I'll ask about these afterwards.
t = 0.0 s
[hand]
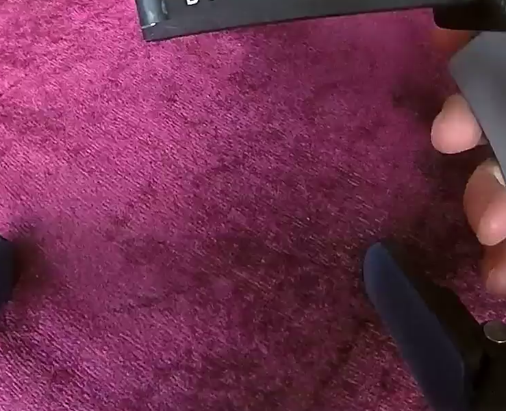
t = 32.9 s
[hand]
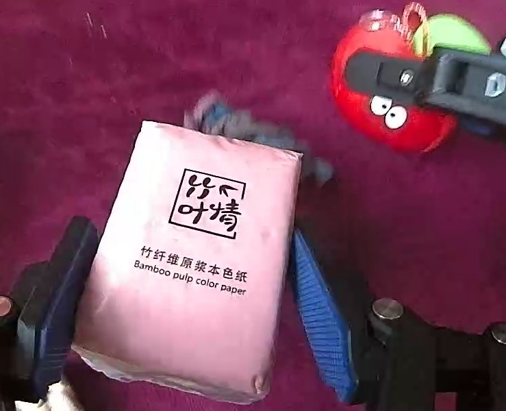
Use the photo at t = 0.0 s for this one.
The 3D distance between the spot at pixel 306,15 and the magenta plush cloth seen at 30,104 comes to 101 millimetres.
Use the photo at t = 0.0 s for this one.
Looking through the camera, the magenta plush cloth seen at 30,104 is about 127 millimetres away.
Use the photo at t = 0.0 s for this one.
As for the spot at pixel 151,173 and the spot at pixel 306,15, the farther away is the spot at pixel 151,173.
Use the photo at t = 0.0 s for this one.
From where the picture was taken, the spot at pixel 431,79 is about 156 millimetres away.
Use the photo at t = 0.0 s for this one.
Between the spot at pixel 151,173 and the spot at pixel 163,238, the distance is 21 millimetres.
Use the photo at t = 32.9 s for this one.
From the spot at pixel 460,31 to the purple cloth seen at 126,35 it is 216 millimetres.
